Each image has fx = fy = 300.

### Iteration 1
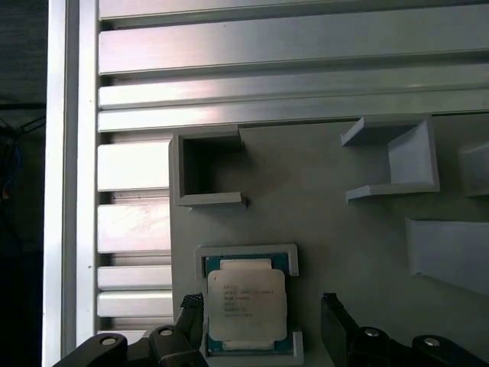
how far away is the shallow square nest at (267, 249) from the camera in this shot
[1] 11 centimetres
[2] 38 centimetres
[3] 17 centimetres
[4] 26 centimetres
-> [3]
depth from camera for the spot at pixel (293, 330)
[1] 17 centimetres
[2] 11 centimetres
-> [1]
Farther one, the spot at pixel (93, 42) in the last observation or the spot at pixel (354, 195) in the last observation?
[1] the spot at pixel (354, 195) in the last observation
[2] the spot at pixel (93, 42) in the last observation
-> [2]

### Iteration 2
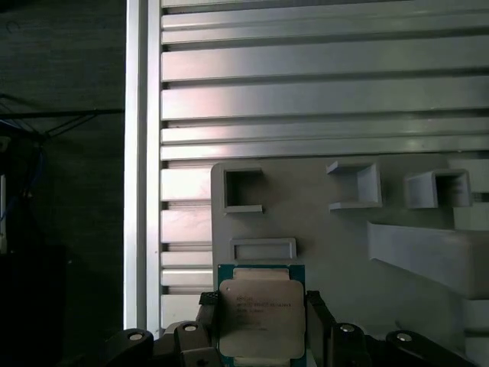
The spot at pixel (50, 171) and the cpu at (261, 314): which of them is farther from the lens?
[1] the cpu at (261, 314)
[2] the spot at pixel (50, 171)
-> [2]
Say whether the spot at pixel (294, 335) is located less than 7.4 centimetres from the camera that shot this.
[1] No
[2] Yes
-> [1]
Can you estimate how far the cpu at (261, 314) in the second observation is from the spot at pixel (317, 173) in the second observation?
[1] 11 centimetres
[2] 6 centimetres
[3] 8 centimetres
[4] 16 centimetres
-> [4]
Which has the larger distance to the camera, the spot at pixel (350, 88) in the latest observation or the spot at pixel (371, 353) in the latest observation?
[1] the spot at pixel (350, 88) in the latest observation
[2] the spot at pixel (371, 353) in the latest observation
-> [1]

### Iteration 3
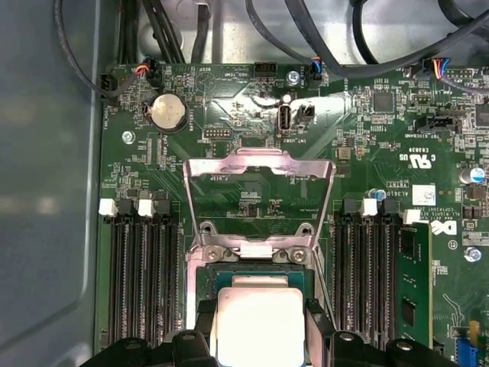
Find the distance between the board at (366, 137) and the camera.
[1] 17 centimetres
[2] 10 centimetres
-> [1]
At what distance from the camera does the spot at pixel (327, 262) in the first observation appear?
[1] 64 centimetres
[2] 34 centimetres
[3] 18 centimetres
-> [3]
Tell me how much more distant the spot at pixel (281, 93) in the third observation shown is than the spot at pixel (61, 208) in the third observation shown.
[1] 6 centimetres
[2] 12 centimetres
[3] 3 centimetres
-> [3]

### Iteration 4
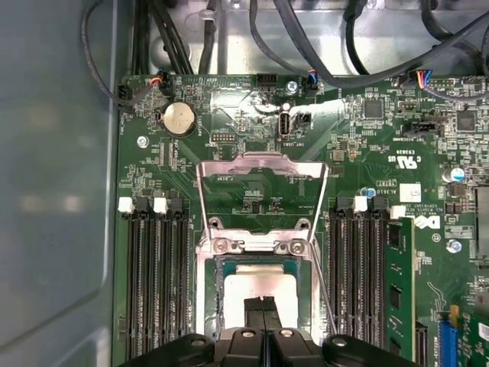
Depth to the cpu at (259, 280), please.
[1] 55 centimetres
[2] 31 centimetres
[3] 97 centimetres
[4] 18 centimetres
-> [4]
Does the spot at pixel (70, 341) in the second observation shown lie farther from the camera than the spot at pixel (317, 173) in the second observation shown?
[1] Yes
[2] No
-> [1]
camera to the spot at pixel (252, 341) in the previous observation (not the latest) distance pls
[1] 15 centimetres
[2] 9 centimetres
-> [1]
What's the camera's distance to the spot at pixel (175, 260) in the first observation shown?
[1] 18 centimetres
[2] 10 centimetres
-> [1]
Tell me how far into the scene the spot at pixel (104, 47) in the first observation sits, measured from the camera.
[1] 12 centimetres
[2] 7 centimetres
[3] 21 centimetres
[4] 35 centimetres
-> [3]
